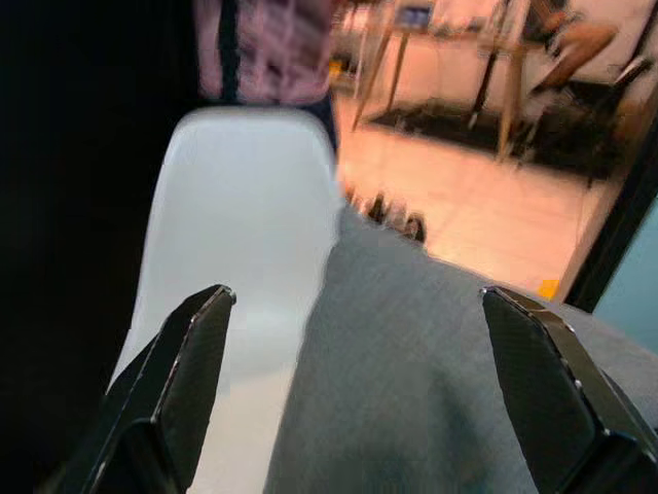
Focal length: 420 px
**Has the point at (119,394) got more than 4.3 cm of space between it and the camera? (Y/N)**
Y

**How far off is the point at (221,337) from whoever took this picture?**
about 11.1 cm

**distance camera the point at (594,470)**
about 7.0 cm

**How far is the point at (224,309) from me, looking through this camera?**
about 11.6 cm

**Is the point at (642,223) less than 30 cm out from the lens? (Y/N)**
N

